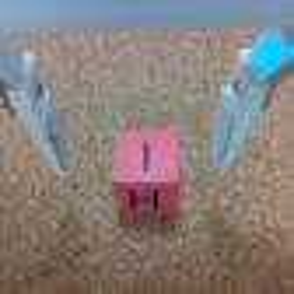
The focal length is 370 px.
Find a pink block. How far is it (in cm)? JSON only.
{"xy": [145, 176], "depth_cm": 19.2}
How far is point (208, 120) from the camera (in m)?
0.26
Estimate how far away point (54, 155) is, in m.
0.19
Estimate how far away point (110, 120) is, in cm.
26.4
